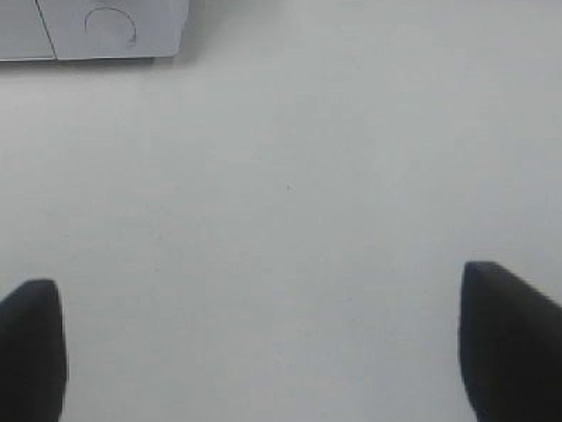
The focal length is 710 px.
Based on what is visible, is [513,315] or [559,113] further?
[559,113]

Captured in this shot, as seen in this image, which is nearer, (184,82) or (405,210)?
(405,210)

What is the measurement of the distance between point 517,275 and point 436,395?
3.50 inches

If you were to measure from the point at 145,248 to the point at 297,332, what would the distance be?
0.350ft

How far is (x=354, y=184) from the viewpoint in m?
0.457

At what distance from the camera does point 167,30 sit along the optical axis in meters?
0.488

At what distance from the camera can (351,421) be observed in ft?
1.212

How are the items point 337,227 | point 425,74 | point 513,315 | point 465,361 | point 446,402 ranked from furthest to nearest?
point 425,74 > point 337,227 > point 446,402 > point 465,361 > point 513,315

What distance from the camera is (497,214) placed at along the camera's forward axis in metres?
0.442

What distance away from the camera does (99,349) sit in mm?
395

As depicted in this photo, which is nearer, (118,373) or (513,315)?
(513,315)

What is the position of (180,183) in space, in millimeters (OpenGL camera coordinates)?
(-66, 18, -461)

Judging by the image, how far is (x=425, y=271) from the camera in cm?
41.9

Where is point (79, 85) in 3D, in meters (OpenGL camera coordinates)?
(-0.150, 0.093, -0.518)

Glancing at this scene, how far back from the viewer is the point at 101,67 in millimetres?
529

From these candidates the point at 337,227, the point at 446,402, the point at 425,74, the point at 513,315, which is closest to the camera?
the point at 513,315

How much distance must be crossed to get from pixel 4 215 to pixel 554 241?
0.336 meters

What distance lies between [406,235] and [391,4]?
0.736 feet

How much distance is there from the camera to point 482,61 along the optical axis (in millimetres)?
523

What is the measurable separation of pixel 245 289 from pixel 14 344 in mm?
317

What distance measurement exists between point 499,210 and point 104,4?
290 mm

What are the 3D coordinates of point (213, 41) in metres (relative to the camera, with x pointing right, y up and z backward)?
(-0.053, 0.132, -0.543)

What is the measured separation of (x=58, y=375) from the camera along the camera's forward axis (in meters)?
0.118
